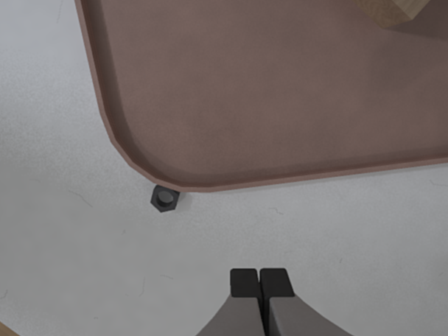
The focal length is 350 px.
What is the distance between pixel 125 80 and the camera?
199mm

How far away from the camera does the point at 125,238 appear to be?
22.8cm

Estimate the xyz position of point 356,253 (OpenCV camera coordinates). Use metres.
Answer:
(0.087, 0.056, 0.231)

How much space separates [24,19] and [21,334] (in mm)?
215

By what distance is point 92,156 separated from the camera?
0.214m

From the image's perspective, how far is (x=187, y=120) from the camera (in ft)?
0.672

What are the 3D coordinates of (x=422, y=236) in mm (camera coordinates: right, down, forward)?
(128, 44, 227)

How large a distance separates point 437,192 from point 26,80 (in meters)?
0.259

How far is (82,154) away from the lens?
0.700ft

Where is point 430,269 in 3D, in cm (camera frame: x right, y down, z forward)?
(13.7, 6.8, 23.4)

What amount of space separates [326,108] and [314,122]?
11mm

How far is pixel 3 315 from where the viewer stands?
0.244 m

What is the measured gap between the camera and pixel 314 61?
196 mm

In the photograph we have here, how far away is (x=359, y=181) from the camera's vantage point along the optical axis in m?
0.218

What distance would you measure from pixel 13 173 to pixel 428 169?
258 mm

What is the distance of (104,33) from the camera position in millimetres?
192

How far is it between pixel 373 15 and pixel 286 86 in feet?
0.187
